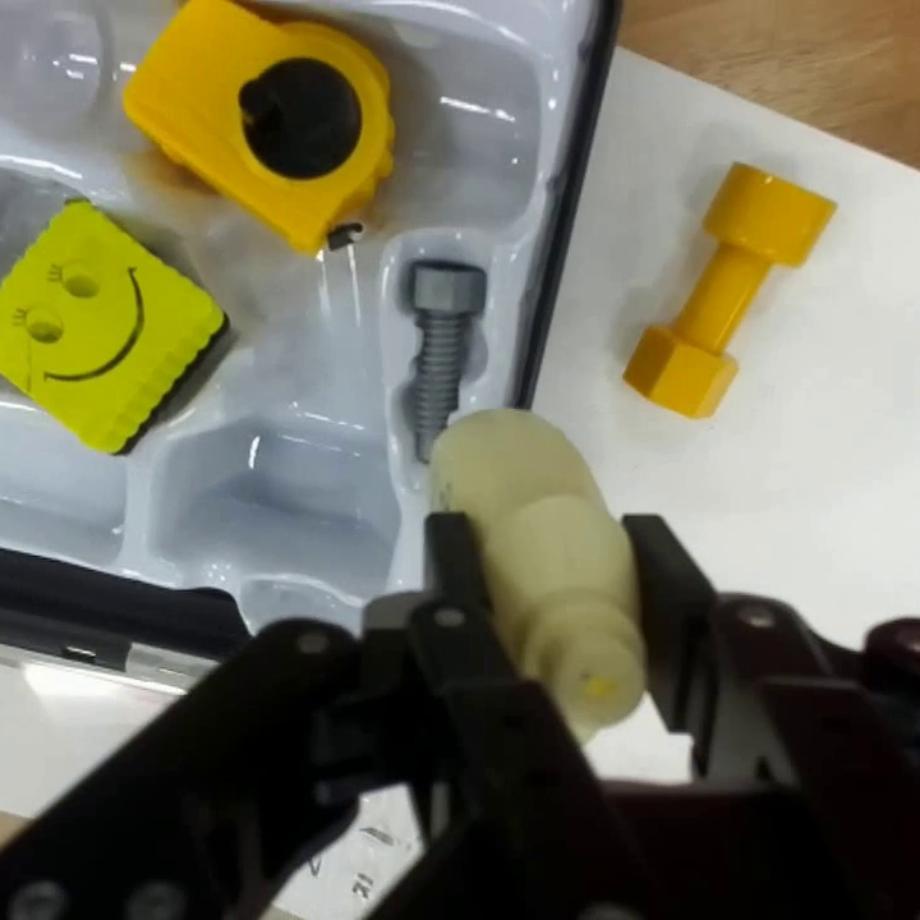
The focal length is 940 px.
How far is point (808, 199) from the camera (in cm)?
24.4
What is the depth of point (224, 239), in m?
0.264
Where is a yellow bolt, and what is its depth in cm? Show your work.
Position in the image: (722, 302)
Endpoints: (668, 406), (786, 181)
Size in the image = √((786 - 668)² + (406 - 181)²) = 254 px
Physical size ≈ 6.6 cm
Distance = focal length × physical size / size in the image = 940 × 6.6 / 254 = 24.4 cm
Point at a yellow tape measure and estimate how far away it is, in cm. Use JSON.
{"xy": [216, 102], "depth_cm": 23.6}
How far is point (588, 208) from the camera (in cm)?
27.3
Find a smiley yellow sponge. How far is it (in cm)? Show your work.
Position in the image: (102, 325)
Endpoints: (15, 264), (174, 391)
Size in the image = √((174 - 15)² + (391 - 264)²) = 203 px
Physical size ≈ 5.2 cm
Distance = focal length × physical size / size in the image = 940 × 5.2 / 203 = 24.1 cm
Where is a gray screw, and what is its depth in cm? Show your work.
Position in the image: (442, 345)
Endpoints: (426, 462), (449, 263)
Size in the image = √((449 - 426)² + (462 - 263)²) = 200 px
Physical size ≈ 5.2 cm
Distance = focal length × physical size / size in the image = 940 × 5.2 / 200 = 24.4 cm
